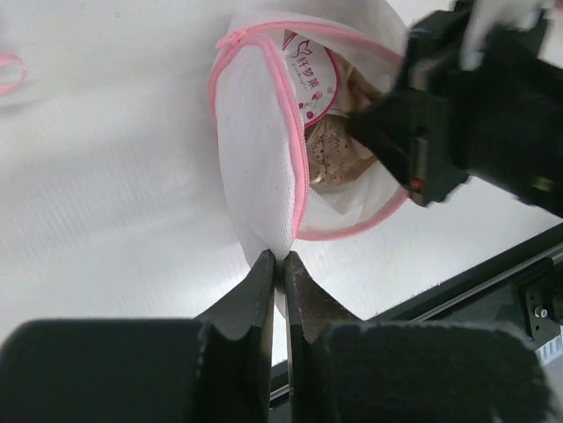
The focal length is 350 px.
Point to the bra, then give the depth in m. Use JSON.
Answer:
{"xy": [339, 150], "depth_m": 0.245}

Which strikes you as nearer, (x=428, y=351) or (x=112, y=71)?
(x=428, y=351)

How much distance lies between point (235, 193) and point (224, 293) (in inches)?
6.15

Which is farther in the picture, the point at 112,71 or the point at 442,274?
the point at 442,274

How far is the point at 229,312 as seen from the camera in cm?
8.1

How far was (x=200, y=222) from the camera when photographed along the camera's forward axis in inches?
10.86

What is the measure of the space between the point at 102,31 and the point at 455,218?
0.355 metres

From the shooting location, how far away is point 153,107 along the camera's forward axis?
0.256 m

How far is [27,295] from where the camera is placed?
24.3cm

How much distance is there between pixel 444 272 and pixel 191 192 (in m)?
0.272

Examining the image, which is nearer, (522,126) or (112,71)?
(522,126)

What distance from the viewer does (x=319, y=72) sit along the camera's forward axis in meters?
0.215

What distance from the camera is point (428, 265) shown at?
35.5 cm

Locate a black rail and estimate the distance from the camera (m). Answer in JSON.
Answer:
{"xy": [493, 282], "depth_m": 0.393}

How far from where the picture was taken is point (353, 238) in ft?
1.059

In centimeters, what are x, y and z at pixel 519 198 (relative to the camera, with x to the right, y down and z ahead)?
(10.5, -0.8, 15.2)

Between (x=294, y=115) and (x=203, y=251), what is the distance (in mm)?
177

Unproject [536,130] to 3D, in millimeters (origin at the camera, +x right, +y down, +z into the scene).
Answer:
(103, -35, 139)

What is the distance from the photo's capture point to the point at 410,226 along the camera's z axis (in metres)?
0.342
